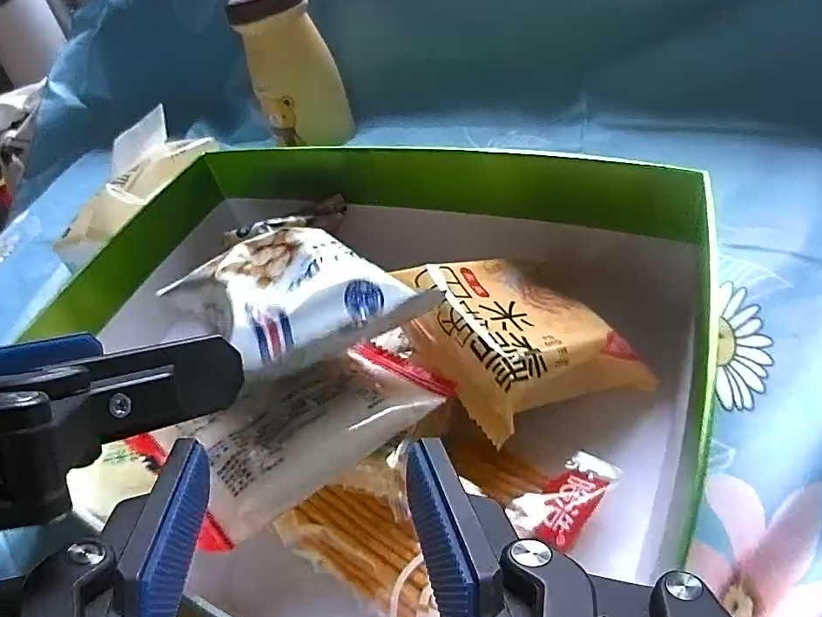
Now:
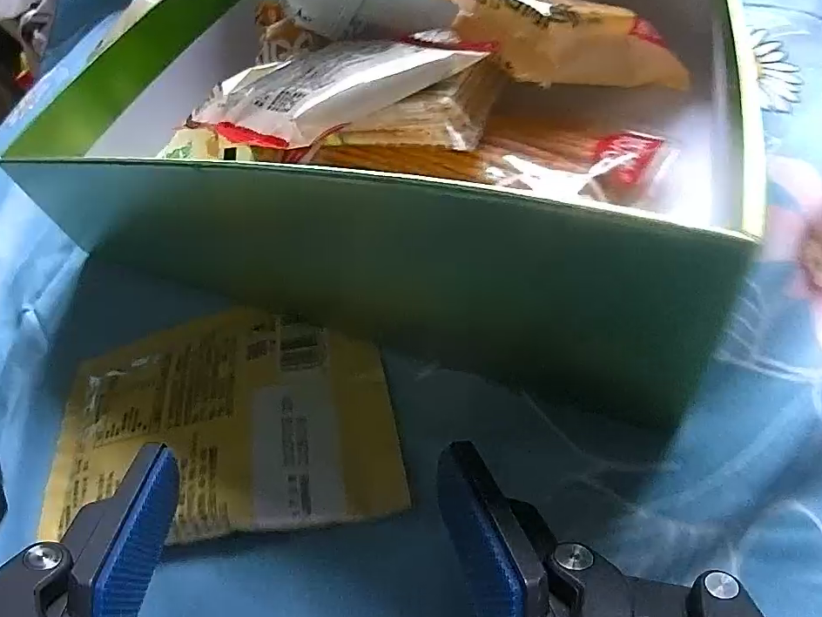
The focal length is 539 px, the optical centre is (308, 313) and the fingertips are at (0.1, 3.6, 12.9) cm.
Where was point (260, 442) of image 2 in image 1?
out of view
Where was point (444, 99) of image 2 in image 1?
[393, 458]
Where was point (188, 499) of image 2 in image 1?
out of view
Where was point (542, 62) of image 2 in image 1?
[496, 421]
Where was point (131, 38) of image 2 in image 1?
[107, 255]
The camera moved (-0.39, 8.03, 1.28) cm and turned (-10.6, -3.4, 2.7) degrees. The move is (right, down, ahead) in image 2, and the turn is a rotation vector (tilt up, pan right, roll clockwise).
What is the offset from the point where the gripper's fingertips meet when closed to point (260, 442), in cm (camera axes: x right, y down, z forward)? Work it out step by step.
Same point in image 1: out of view, so can't triangulate
Estimated depth ~ 15.0 cm
Right of the camera = (x - centre x) * depth / focal length = (260 - 308) * 15.0 / 539 = -1.3 cm
Down from the camera = (y - centre y) * depth / focal length = (442 - 313) * 15.0 / 539 = 3.6 cm
Offset = (right, down, depth) - fingertips = (-1.3, 3.6, 15.0) - (0.1, 3.6, 12.9) = (-1.4, 0.0, 2.1) cm
Would closing now pinch that exact spot? no
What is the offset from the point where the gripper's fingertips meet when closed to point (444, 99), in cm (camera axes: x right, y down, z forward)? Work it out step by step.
Same point in image 1: (393, 458)
Lens distortion: too large to triangulate
Estimated depth ~ 15.4 cm
Right of the camera ~ 4.2 cm
Down from the camera ~ -6.6 cm
Offset = (right, down, depth) - fingertips = (4.2, -6.6, 15.4) - (0.1, 3.6, 12.9) = (4.1, -10.2, 2.5) cm
Would closing now pinch that exact spot? no
